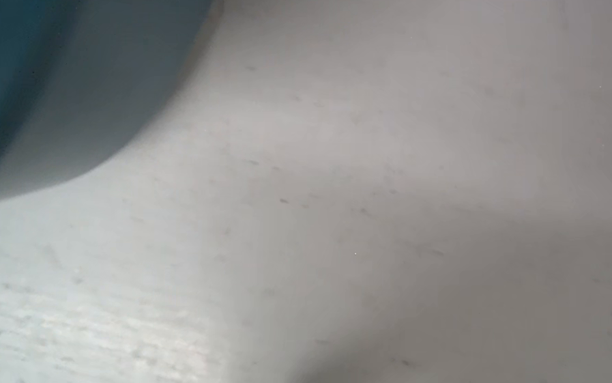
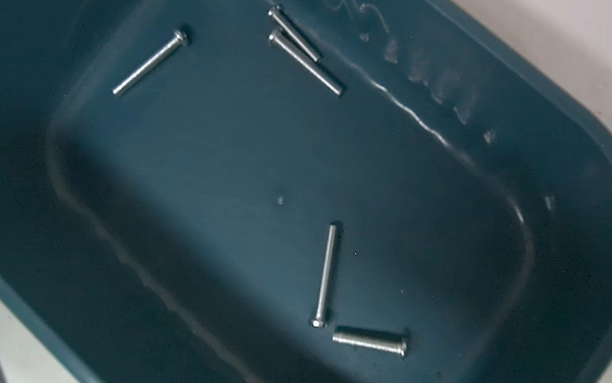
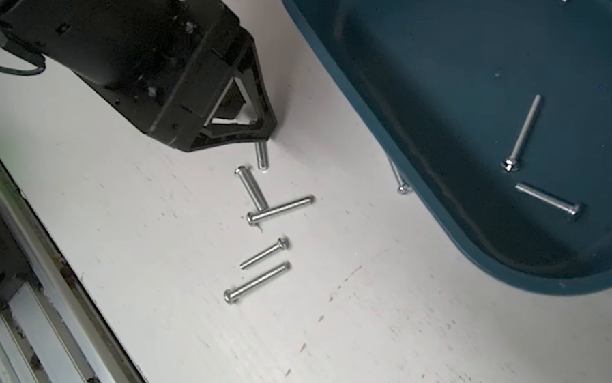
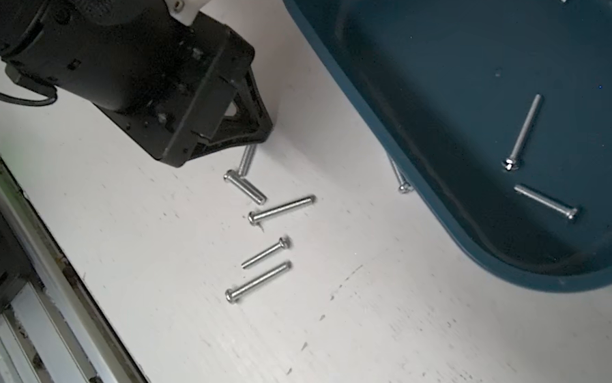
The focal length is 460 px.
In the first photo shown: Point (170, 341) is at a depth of 4 inches.
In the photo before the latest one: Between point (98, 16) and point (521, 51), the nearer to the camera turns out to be point (98, 16).
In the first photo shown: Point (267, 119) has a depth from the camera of 4 inches.
